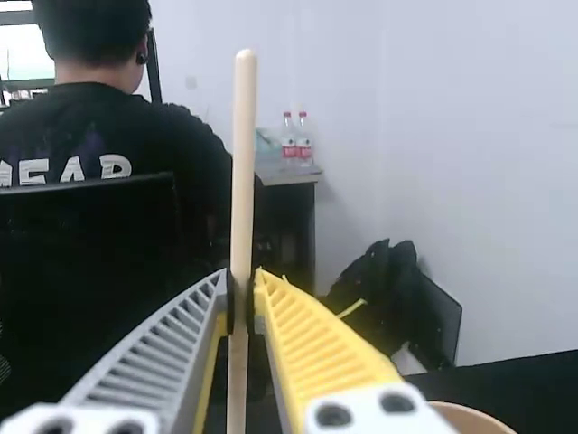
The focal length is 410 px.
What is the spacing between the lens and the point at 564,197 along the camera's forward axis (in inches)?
29.19

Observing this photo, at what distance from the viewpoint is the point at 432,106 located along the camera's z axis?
1.09m

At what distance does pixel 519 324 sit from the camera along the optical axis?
874 mm

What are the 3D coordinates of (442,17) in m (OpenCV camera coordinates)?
(0.383, -0.496, 1.019)

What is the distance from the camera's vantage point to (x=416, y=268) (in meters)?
1.23

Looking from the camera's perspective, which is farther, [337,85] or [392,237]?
[337,85]

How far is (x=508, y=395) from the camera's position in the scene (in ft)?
1.51

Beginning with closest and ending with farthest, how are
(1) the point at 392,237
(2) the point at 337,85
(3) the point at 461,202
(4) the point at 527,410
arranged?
(4) the point at 527,410 → (3) the point at 461,202 → (1) the point at 392,237 → (2) the point at 337,85

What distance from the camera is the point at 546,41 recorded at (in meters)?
0.74

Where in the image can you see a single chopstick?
[240, 181]

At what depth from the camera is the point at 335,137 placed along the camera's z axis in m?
1.56

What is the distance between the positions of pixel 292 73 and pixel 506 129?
0.97 metres

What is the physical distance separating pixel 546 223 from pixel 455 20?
52.6 cm

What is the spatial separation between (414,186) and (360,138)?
34.2 cm

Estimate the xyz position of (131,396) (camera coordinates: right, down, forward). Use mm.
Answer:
(-30, 34, 78)

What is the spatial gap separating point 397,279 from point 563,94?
68.6cm

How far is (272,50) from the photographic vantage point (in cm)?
158.7

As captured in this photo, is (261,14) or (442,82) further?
(261,14)
